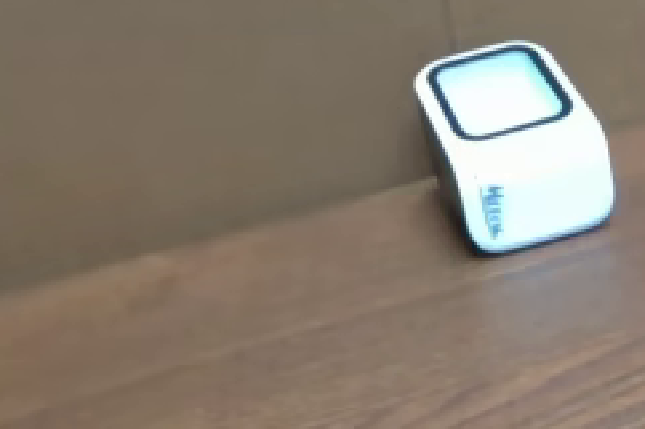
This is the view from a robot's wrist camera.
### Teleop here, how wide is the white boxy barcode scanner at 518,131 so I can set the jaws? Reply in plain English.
Edge to edge, the white boxy barcode scanner at 518,131 spans 9.2 centimeters.

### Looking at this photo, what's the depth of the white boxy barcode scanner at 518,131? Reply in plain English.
Along the camera's viewing axis, the white boxy barcode scanner at 518,131 is 49.5 centimeters out.

